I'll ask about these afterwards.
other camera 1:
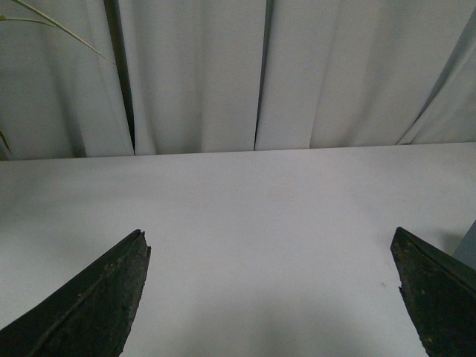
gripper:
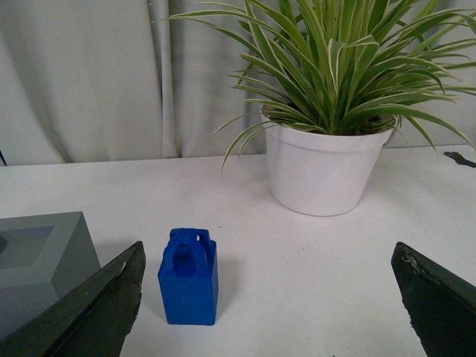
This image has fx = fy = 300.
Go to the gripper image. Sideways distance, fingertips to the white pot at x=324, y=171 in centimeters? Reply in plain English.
Best guess: 10.0 cm to the right.

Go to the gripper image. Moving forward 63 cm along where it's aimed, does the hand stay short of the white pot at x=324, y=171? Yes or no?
No.

